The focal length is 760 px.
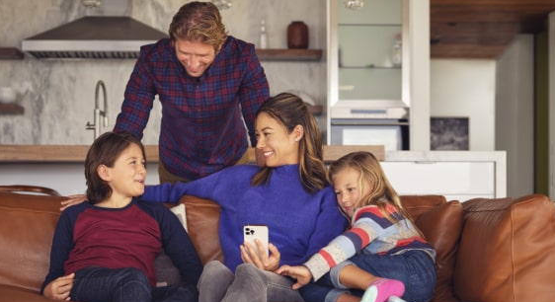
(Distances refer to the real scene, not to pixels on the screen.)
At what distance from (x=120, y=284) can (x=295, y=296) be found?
1.56ft

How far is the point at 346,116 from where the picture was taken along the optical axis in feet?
18.8

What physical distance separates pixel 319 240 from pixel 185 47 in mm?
712

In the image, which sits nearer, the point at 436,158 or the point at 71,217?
the point at 71,217

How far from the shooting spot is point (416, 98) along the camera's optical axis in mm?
5728

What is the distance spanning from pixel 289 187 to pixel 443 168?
7.54 ft

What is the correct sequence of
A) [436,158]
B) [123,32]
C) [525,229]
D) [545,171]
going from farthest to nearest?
1. [545,171]
2. [123,32]
3. [436,158]
4. [525,229]

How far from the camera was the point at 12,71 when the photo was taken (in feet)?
20.2

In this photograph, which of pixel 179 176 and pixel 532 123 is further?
pixel 532 123

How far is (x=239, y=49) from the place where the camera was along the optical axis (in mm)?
2572

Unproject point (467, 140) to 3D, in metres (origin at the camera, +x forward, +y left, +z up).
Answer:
(10.93, -2.73, 0.15)

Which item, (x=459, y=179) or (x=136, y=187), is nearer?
(x=136, y=187)

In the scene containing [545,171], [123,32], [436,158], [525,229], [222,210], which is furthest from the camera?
[545,171]

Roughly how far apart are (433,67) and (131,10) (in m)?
5.71

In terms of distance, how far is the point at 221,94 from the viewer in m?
2.57

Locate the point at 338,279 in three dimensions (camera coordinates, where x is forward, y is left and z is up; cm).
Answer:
(209, -17, -35)

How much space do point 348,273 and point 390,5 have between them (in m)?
4.12

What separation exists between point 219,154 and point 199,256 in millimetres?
402

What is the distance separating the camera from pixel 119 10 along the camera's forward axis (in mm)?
5985

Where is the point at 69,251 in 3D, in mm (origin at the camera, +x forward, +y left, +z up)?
(2251, 618, -298)

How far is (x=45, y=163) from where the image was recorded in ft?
13.7

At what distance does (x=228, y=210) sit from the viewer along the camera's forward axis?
2405mm

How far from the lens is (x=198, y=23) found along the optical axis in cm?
228
